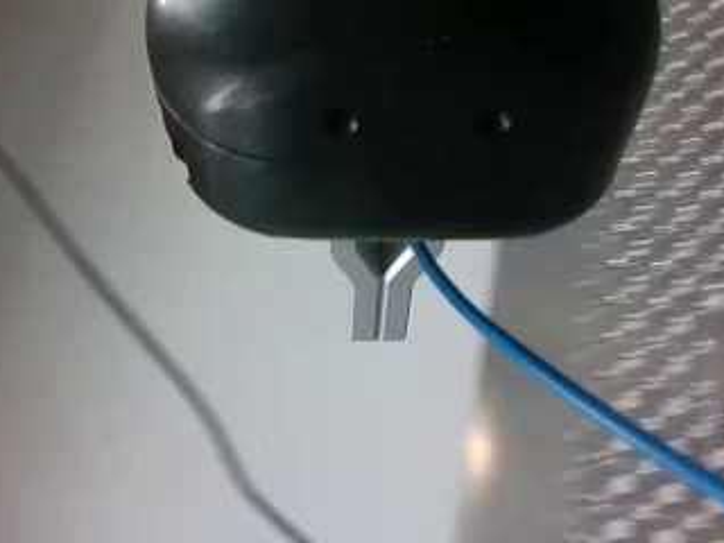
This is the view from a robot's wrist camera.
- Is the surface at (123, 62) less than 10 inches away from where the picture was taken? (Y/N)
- N
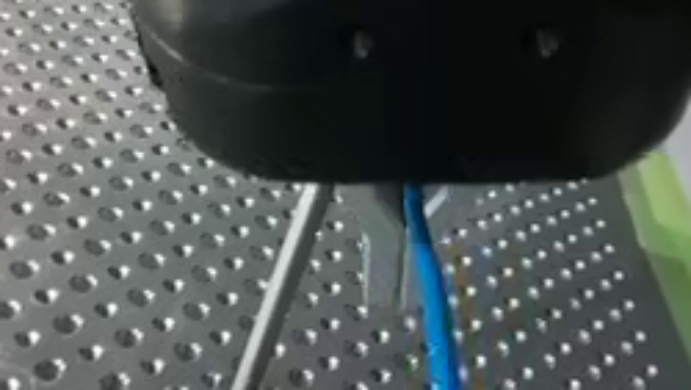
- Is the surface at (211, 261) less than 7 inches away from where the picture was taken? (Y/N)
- N
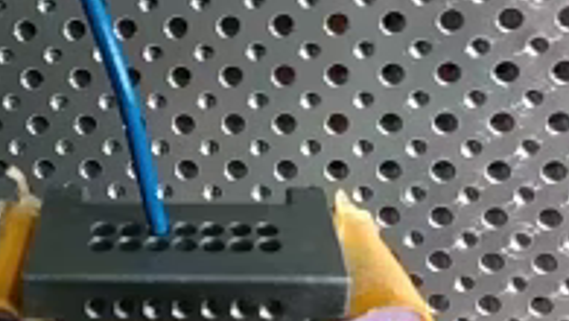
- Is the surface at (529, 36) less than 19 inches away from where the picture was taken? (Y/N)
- Y
